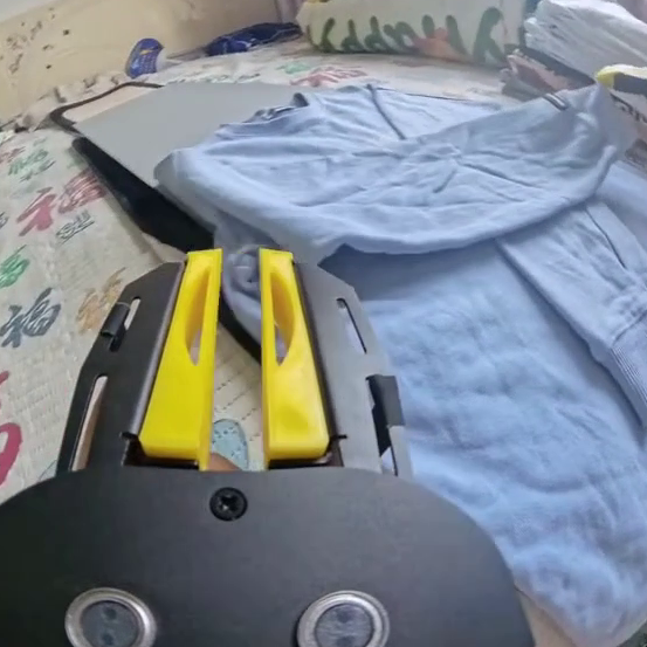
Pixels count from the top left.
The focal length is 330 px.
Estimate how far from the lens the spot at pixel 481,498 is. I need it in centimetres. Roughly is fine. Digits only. 15
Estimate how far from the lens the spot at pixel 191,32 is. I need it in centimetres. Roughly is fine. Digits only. 130
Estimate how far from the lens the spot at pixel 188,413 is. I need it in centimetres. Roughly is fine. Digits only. 7
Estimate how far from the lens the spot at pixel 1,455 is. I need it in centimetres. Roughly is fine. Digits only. 16
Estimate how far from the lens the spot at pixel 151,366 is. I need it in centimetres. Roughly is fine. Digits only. 7
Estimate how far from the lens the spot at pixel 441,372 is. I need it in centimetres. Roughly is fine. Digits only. 18
